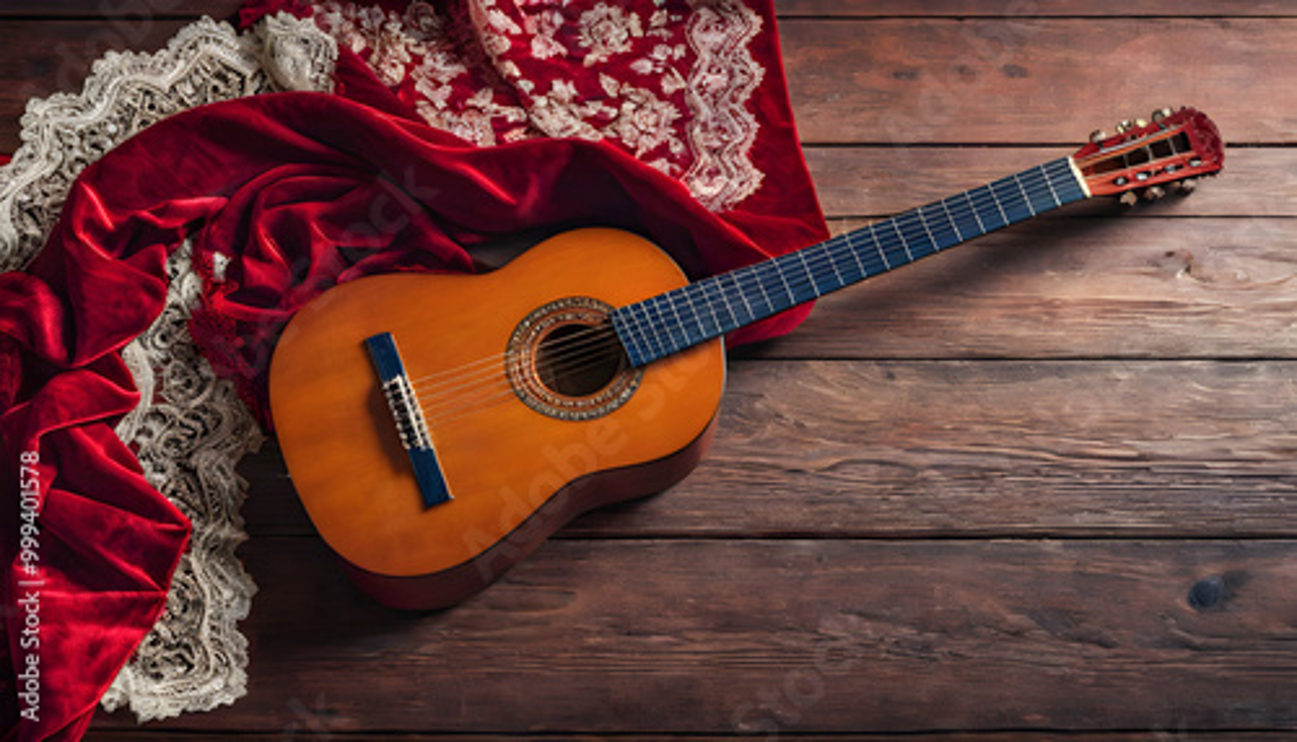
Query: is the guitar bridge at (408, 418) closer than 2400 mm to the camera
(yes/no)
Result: yes
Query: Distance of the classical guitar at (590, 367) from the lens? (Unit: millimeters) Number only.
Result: 1145
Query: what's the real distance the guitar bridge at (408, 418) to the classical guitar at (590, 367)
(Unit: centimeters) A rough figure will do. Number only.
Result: 20
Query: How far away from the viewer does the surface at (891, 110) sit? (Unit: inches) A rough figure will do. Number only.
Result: 52
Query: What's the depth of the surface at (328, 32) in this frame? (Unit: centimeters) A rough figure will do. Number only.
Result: 127
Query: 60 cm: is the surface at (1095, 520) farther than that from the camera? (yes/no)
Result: yes
